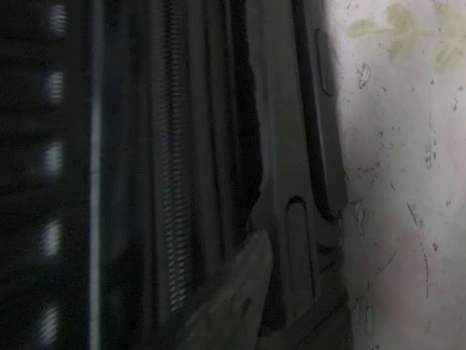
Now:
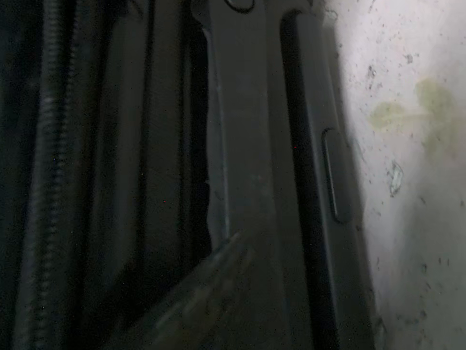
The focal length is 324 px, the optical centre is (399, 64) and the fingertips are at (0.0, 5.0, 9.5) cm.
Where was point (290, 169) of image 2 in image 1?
[293, 53]
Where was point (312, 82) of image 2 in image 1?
out of view
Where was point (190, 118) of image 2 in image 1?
out of view
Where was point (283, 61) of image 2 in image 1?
out of view
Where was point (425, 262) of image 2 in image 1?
[382, 130]
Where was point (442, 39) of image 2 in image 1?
out of view
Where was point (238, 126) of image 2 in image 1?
[272, 7]
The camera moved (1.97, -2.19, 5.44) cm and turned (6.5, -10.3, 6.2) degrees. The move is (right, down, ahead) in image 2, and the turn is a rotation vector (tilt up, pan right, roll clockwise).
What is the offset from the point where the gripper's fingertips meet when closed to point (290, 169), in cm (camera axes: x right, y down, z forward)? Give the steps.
Same point in image 1: (293, 53)
Lens distortion: small, but non-square pixels can throw off triangulation
Depth ≈ 13.8 cm
Right of the camera ≈ -4.6 cm
Down from the camera ≈ 4.2 cm
Offset = (right, down, depth) - fingertips = (-4.6, 4.2, 13.8) - (0.0, 5.0, 9.5) = (-4.6, -0.8, 4.3) cm
Between the fingers? no
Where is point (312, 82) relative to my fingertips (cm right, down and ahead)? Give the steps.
Same point in image 1: out of view, so can't triangulate
Depth ≈ 15.9 cm
Right of the camera = (x - centre x) * depth / focal length = (312 - 399) * 15.9 / 324 = -4.3 cm
Down from the camera = (y - centre y) * depth / focal length = (82 - 64) * 15.9 / 324 = 0.9 cm
Offset = (right, down, depth) - fingertips = (-4.3, 0.9, 15.9) - (0.0, 5.0, 9.5) = (-4.3, -4.1, 6.4) cm
Between the fingers? no
